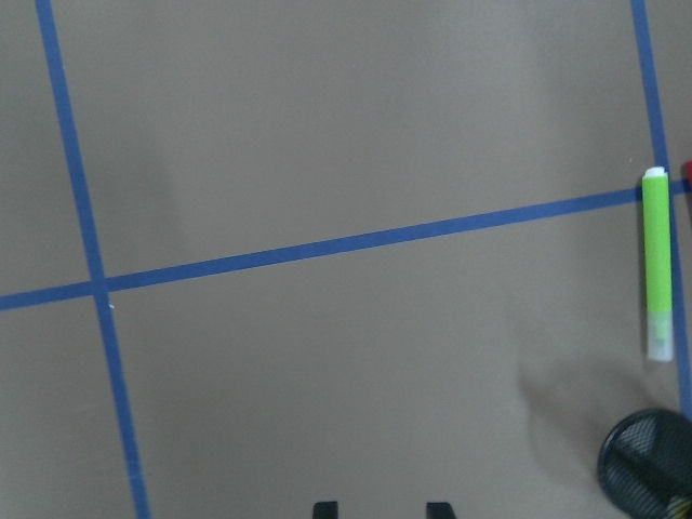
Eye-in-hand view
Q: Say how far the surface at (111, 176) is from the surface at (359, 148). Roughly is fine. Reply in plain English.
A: I'd say 7 inches.
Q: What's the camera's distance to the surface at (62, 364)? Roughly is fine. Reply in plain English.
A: Around 14 inches.
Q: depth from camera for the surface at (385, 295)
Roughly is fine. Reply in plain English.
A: It's roughly 14 inches from the lens.
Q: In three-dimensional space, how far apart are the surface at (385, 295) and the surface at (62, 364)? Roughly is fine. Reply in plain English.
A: I'd say 9 inches.
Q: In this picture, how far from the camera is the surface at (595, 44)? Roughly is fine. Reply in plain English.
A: Estimated at 14 inches.
